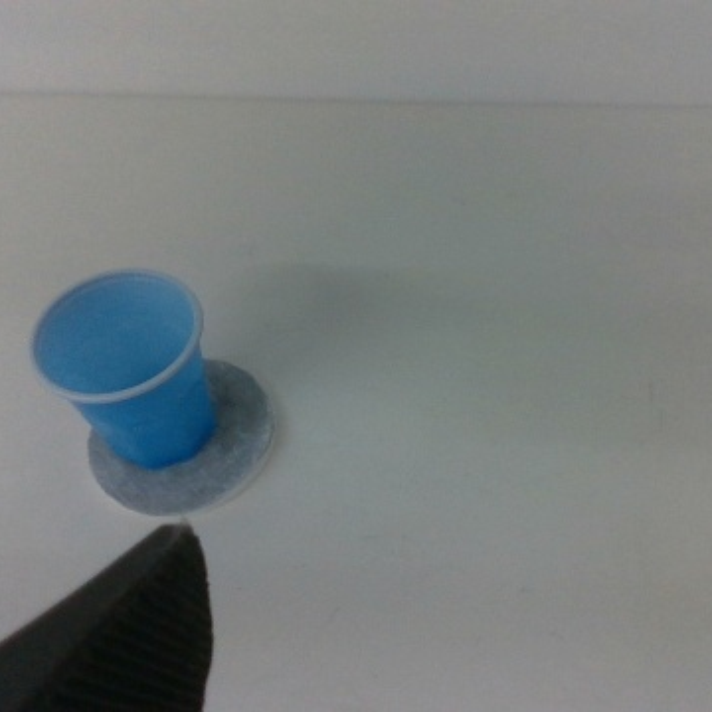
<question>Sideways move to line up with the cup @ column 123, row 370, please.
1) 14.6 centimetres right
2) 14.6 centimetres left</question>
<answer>2) 14.6 centimetres left</answer>
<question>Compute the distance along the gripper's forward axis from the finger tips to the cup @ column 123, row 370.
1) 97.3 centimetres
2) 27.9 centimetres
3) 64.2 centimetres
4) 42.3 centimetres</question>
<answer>2) 27.9 centimetres</answer>
